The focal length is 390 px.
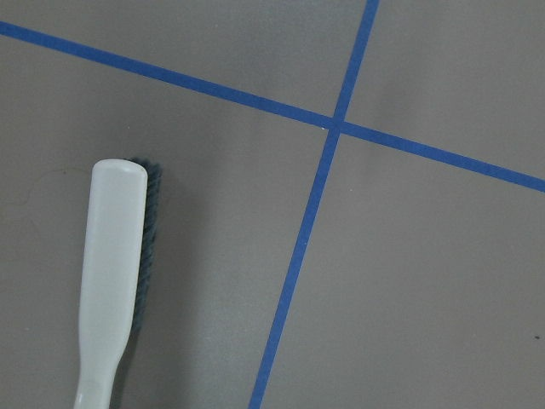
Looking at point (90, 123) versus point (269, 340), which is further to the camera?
point (269, 340)

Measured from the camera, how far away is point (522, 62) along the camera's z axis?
331mm

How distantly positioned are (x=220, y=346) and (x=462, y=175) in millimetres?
255

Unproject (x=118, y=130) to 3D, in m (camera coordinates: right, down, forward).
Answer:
(-0.127, -0.059, 0.323)

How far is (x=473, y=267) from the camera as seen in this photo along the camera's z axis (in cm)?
34.5

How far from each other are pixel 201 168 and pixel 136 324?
14.4cm

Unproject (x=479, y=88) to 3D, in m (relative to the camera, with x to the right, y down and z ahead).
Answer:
(0.174, -0.097, 0.331)

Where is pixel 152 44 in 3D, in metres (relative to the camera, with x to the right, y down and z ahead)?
(-0.098, -0.128, 0.318)

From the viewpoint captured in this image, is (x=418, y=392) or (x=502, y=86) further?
(x=418, y=392)

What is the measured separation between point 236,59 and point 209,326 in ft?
0.743

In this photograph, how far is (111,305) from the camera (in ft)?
0.945

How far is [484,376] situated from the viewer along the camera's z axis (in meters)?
0.355

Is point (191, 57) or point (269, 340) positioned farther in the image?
point (269, 340)

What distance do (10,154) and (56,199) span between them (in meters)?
0.051

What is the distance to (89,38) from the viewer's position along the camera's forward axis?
0.316 meters

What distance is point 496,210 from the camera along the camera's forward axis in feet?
1.121

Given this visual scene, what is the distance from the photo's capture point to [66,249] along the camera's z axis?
1.083ft

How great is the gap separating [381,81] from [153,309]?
273mm

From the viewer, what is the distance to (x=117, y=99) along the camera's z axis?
321 mm

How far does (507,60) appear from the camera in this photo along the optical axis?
0.330 m

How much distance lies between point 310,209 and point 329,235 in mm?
28
